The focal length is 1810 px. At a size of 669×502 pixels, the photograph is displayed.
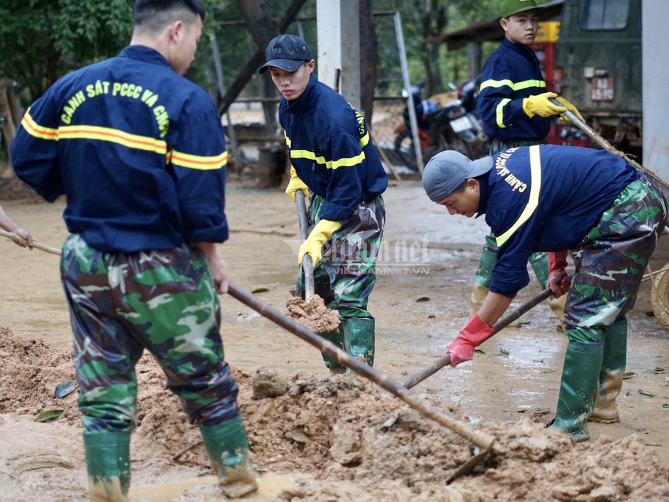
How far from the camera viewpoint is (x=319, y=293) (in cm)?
1003

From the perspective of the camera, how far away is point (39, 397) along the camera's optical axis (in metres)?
9.52

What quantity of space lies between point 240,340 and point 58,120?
6231mm

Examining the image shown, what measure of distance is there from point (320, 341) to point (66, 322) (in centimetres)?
661

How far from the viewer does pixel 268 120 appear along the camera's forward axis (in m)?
30.9

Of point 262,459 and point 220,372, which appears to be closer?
point 220,372

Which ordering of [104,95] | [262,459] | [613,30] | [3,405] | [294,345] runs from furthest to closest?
[613,30] > [294,345] > [3,405] > [262,459] > [104,95]

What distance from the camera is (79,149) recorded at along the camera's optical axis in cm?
622

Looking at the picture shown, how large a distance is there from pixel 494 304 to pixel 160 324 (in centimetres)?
210

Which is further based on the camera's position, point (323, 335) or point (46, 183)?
point (323, 335)

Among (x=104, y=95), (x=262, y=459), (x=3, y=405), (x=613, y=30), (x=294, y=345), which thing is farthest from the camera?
(x=613, y=30)

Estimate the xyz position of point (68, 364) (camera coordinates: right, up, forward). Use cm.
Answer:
(-148, -63, 1006)

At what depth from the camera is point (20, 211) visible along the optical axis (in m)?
25.6

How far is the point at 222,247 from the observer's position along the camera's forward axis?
770 inches

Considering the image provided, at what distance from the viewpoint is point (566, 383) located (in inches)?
335

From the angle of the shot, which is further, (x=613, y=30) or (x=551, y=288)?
(x=613, y=30)

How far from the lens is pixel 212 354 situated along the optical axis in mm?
6537

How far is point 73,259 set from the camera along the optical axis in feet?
20.9

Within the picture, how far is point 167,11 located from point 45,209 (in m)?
20.1

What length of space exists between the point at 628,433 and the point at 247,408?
190cm

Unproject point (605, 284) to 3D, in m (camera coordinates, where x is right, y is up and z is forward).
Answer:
(1.25, -0.15, 8.31)

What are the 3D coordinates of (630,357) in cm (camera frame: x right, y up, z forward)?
(188, -67, 1144)

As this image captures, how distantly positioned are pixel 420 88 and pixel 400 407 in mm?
26917
